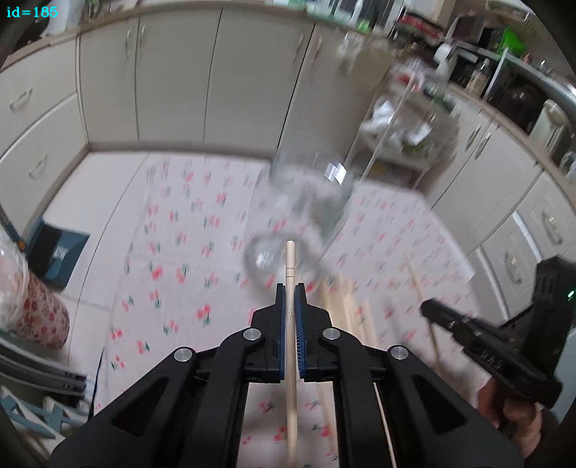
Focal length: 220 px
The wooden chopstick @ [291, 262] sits 14.1 cm from the camera.
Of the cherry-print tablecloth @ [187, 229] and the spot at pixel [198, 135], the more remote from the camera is the spot at pixel [198, 135].
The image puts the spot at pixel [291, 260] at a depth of 14.3 cm.
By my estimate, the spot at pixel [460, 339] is 12.0 cm from the camera.
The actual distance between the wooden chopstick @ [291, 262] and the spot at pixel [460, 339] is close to 15.1 cm.
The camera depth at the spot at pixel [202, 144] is 101.0 cm.
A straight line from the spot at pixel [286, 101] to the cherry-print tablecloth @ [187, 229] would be 86.8 cm long.
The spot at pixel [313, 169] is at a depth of 16.4 cm.
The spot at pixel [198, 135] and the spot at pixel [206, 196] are 88.0 cm apart.
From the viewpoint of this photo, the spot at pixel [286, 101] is 86.6 cm away.
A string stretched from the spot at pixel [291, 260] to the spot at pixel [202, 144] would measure 107.9 cm.
